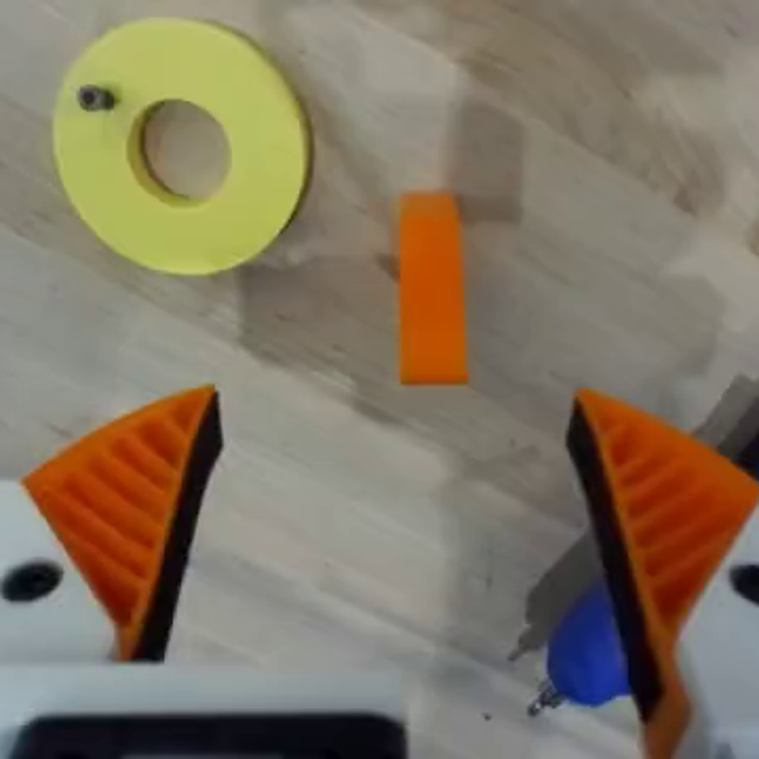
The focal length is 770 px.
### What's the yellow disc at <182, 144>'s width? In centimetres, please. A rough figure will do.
Around 9 cm.

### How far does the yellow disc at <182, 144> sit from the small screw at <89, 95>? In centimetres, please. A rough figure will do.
Around 4 cm.

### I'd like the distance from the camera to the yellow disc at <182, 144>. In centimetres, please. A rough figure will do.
Around 28 cm.

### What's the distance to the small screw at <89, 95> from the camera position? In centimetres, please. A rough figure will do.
Around 26 cm.

